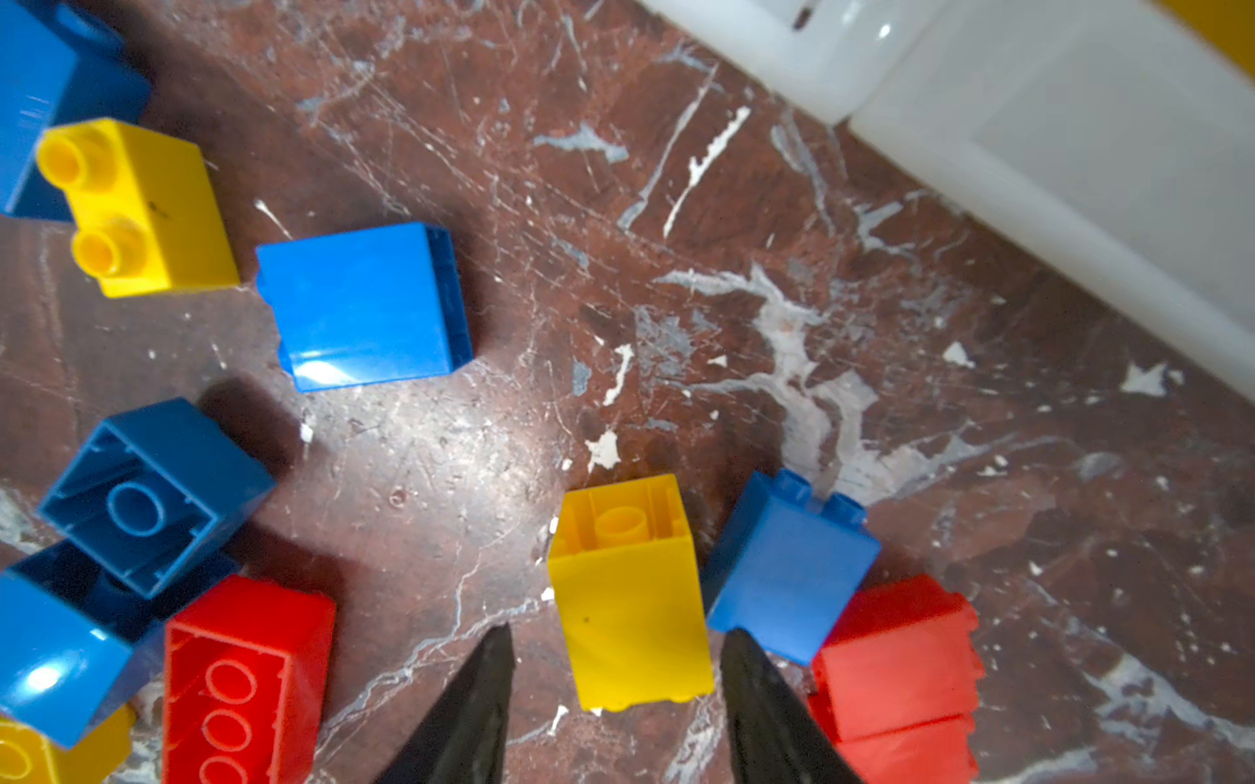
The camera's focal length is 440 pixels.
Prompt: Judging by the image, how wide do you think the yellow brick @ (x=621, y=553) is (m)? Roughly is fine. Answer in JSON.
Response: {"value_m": 0.03}

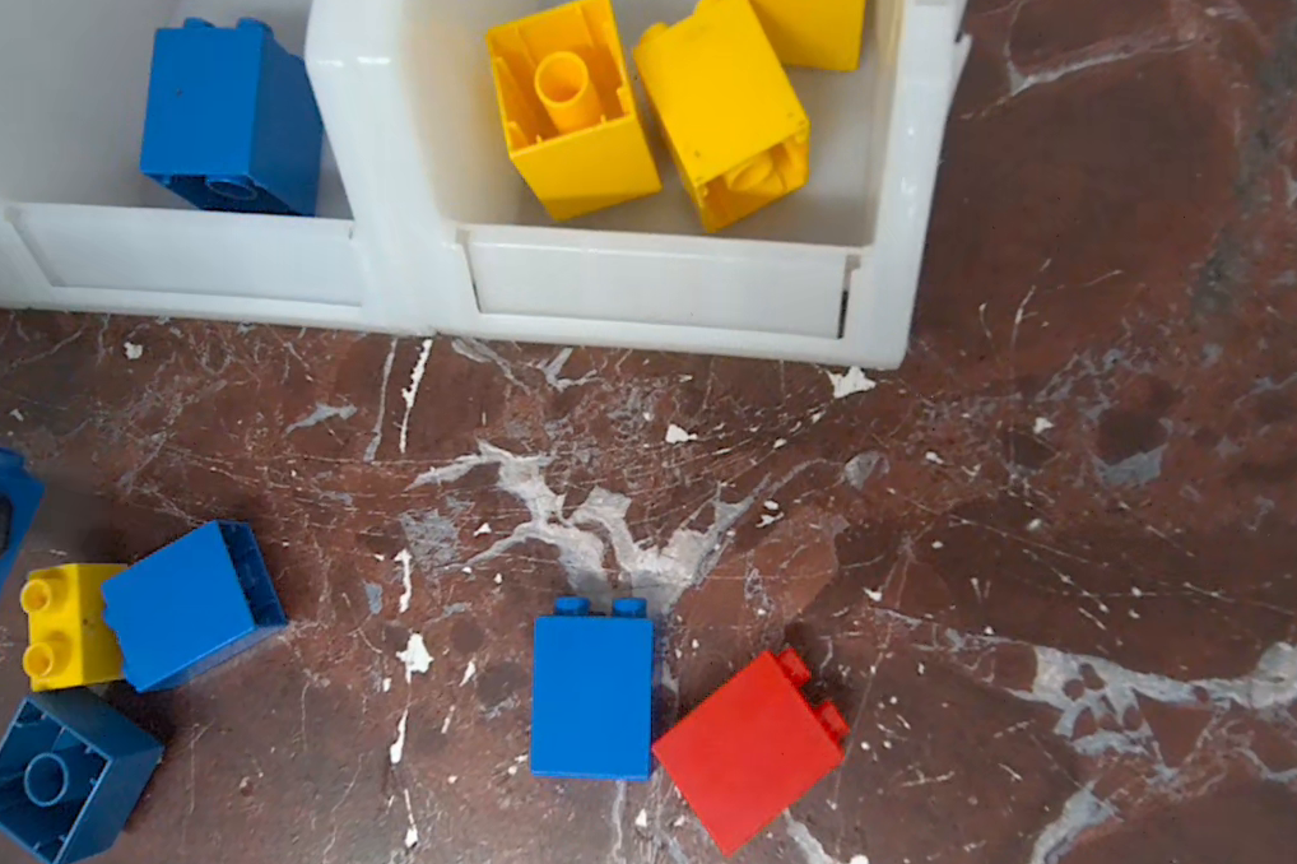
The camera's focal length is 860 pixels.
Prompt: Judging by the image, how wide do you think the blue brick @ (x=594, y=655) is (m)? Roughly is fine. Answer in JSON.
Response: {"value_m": 0.03}

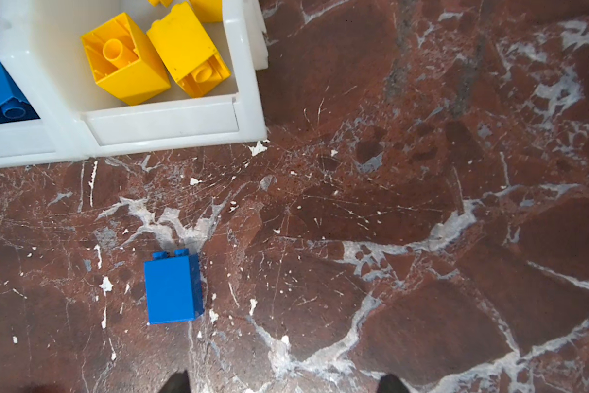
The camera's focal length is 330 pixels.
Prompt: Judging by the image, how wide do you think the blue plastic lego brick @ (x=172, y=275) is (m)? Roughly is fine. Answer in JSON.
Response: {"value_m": 0.04}

